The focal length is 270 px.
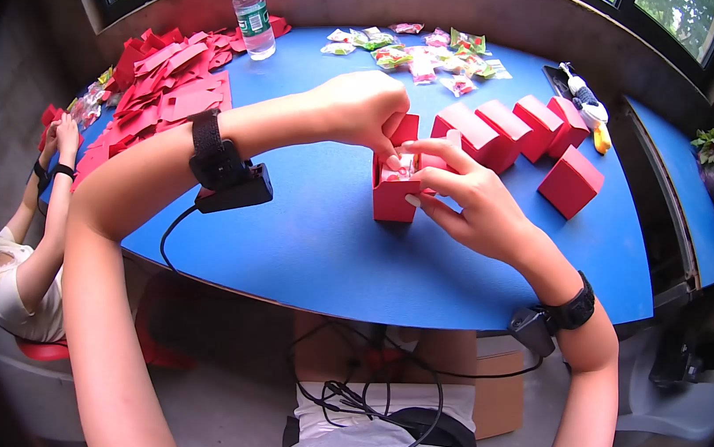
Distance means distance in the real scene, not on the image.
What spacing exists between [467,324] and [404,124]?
0.222m

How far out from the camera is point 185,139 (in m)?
0.157

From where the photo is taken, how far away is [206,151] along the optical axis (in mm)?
159

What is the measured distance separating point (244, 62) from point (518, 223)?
0.588 metres

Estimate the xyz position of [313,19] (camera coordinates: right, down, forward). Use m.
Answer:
(-0.118, -0.497, 0.529)

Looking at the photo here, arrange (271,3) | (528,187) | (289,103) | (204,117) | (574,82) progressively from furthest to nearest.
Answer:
(271,3)
(574,82)
(528,187)
(289,103)
(204,117)

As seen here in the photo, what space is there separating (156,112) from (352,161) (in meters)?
0.404

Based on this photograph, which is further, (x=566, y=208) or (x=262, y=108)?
(x=566, y=208)

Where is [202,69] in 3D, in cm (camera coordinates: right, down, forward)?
(-34.6, -32.2, 45.1)

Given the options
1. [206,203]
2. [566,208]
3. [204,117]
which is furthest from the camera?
[566,208]

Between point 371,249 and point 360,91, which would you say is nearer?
point 360,91

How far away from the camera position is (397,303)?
275 mm

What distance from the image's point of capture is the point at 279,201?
1.086 feet

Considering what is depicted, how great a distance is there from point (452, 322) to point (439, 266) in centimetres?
6.5

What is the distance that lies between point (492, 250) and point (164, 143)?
27.3 centimetres

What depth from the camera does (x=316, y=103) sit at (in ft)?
0.610

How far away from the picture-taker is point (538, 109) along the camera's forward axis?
0.284 m

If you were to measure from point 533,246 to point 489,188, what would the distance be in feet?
0.219

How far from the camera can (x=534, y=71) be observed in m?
0.432

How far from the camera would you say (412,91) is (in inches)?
16.02

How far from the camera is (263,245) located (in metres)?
0.310

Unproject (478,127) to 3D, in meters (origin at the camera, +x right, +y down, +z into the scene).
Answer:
(0.138, -0.108, 0.275)
